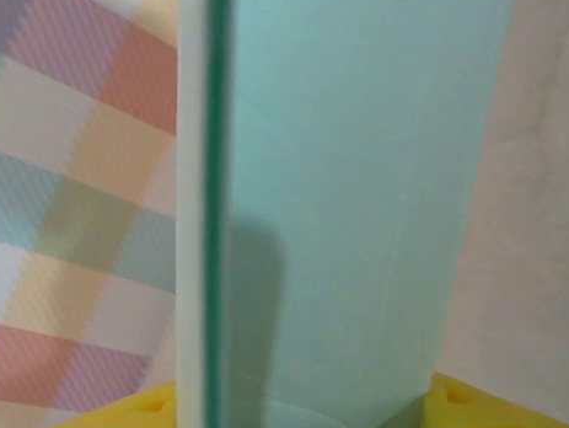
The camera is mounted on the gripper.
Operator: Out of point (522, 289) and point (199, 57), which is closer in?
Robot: point (199, 57)
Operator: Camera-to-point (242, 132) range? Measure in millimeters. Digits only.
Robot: 62
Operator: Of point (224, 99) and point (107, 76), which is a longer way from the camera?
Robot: point (107, 76)
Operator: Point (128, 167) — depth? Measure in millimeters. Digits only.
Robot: 538
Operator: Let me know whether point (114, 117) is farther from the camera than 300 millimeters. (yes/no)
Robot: yes
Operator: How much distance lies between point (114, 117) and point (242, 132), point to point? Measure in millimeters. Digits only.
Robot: 500
